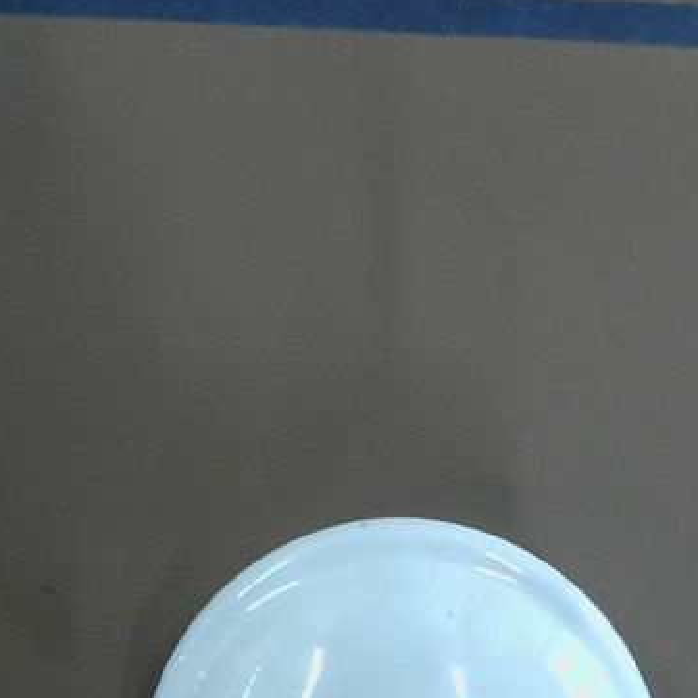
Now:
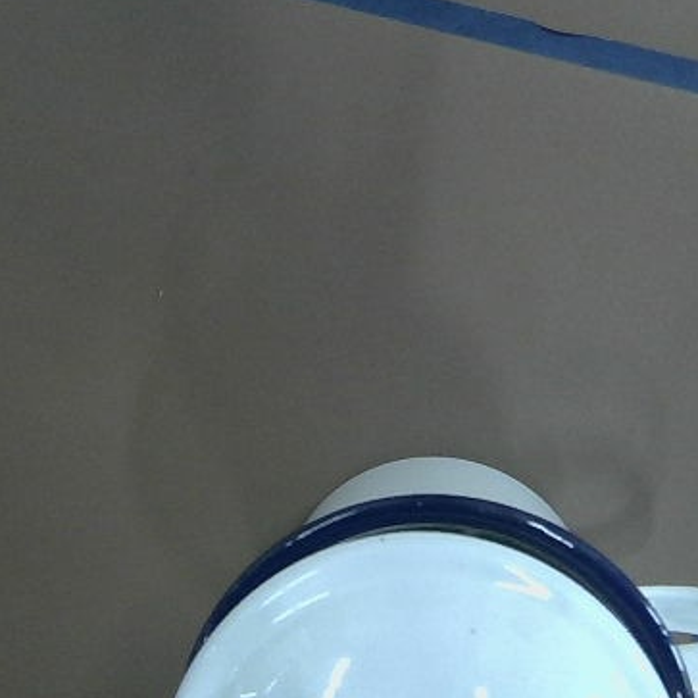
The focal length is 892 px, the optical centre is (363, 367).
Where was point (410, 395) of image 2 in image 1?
out of view
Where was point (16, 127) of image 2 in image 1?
[502, 315]
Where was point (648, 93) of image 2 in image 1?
out of view
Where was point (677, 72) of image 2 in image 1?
out of view
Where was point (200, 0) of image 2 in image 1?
out of view
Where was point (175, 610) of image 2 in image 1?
out of view
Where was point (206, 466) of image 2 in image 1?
out of view
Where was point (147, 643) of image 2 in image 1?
out of view
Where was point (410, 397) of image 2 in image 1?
out of view
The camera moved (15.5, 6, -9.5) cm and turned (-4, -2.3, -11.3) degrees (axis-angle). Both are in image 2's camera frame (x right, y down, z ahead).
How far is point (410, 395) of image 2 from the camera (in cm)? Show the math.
In image 1: out of view, so can't triangulate
Depth by eye: about 28.6 cm
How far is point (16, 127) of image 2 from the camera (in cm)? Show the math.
In image 1: (502, 315)
Lens distortion: small
With the camera's turn undone = (502, 315) rotated by (4, 2.3, 11.3) degrees = (553, 284)
Parallax in x = 553 - 16 = 537 px
Pixels from centre = 553 - 363 = 190 px
Depth = (focal length * move right - pixels from centre * move ahead) / parallax = (892 * 15.5 - 190 * (-9.5)) / 537 = (13826 - (-1805)) / 537 = 15631 / 537 = 29.1 cm
